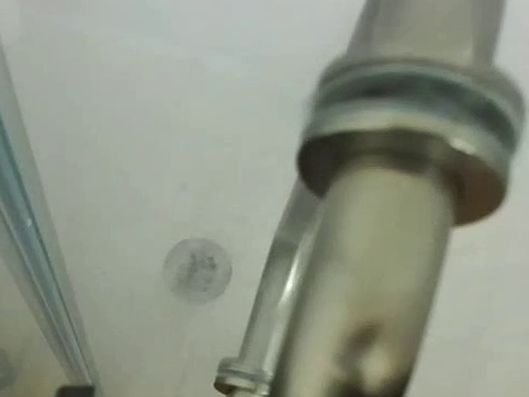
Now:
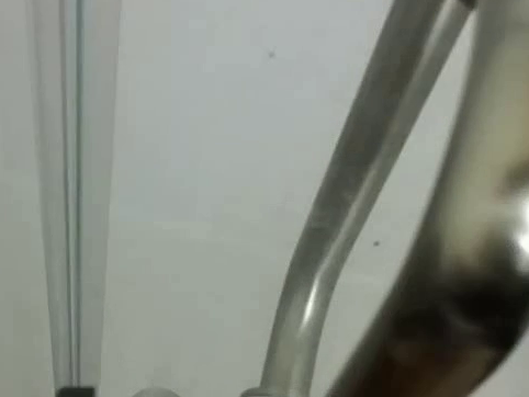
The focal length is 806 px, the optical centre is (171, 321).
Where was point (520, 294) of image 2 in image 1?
moved
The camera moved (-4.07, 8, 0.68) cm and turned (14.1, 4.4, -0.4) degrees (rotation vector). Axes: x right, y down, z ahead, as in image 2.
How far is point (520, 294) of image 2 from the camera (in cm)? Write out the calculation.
Same point in image 1: it moved, so can't triangulate
Depth by eye ~ 10.8 cm
